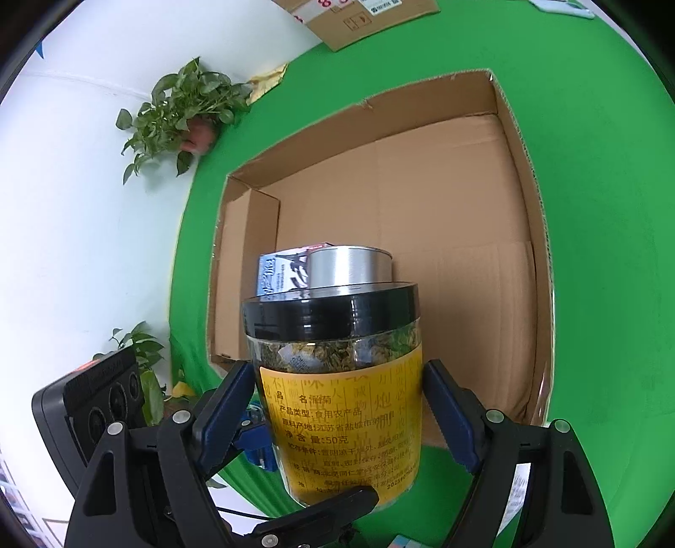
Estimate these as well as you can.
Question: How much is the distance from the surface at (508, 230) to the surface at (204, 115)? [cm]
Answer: 110 cm

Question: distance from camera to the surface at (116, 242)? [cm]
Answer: 72 cm

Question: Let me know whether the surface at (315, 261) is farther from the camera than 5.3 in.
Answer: yes

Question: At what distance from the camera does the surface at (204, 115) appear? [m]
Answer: 0.76 m

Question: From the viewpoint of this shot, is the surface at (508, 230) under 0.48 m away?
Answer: yes

